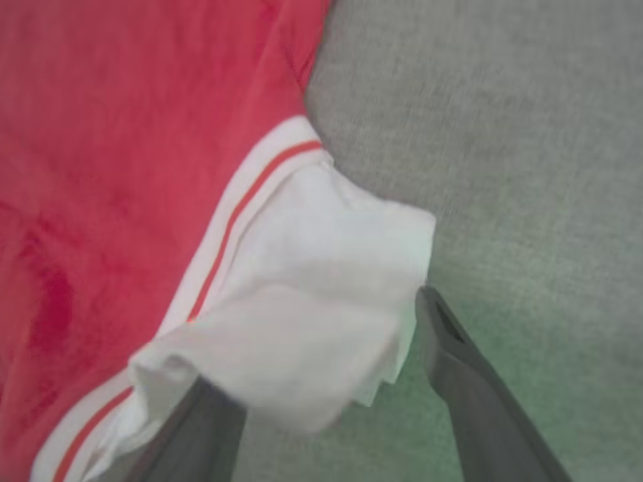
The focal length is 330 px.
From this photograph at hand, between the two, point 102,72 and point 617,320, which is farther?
point 102,72

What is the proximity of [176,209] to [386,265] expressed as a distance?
86 millimetres

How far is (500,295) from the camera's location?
110 millimetres

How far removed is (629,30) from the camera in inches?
4.41

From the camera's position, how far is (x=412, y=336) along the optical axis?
0.373 feet

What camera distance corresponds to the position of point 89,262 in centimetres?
14.1

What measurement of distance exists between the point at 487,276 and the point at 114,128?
162 millimetres

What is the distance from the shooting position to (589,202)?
106mm

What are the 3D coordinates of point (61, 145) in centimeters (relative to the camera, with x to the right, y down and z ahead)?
(-11.5, -4.2, 14.8)

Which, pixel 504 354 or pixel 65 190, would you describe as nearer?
pixel 504 354

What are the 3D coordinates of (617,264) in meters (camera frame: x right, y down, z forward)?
(0.099, 0.008, 0.102)

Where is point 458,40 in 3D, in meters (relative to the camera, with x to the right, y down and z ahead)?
(0.054, -0.079, 0.124)

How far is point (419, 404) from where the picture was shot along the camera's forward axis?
0.375 feet

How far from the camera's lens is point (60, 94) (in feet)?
0.50

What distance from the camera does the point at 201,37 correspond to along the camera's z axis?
5.39 inches

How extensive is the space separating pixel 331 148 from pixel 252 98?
0.113 ft

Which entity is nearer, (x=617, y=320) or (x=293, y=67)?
(x=617, y=320)

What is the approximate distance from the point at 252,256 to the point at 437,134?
8.1 centimetres

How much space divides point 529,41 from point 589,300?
0.10 m

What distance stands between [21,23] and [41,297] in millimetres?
136

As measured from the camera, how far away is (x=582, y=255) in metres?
0.10
